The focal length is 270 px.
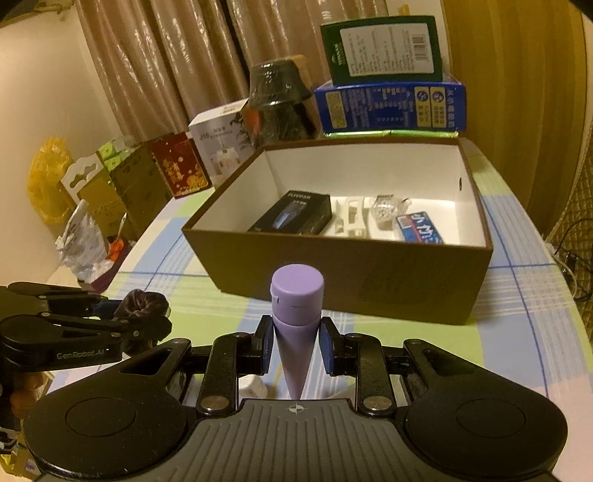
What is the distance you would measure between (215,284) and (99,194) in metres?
1.067

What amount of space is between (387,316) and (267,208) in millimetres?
308

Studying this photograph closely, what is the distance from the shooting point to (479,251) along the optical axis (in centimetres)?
19.4

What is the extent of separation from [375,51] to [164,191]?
1.384m

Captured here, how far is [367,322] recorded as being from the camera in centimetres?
30.9

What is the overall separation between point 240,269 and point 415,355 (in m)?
0.280

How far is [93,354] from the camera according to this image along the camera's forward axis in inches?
5.06

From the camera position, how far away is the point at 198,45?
3.810ft

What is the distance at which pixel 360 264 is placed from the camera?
25.5 cm

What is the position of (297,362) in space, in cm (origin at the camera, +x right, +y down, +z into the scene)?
(0.1, 5.6, 14.1)

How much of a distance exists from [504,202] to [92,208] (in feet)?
4.994

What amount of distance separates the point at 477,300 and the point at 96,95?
241.6cm

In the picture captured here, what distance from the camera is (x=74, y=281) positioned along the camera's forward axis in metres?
1.087

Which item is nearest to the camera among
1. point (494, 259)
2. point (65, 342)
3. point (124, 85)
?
point (65, 342)

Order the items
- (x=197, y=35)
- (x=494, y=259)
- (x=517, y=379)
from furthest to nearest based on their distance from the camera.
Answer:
1. (x=197, y=35)
2. (x=494, y=259)
3. (x=517, y=379)

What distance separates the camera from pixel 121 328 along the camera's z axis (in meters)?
0.163

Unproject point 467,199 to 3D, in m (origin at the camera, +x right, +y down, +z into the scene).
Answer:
(0.219, -0.073, 0.300)

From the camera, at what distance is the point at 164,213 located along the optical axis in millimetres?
644

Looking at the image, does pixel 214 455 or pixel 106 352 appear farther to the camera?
pixel 106 352

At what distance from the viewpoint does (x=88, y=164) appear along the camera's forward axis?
4.010 feet

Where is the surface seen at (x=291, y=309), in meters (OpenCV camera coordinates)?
(-0.002, 0.024, 0.123)

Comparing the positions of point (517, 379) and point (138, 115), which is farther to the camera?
point (138, 115)

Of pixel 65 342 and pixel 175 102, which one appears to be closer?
pixel 65 342
